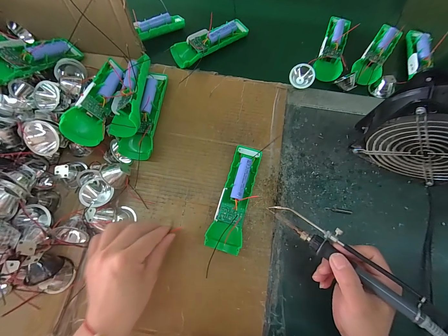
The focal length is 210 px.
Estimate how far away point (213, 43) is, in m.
0.406
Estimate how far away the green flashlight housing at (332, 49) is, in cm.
41.1
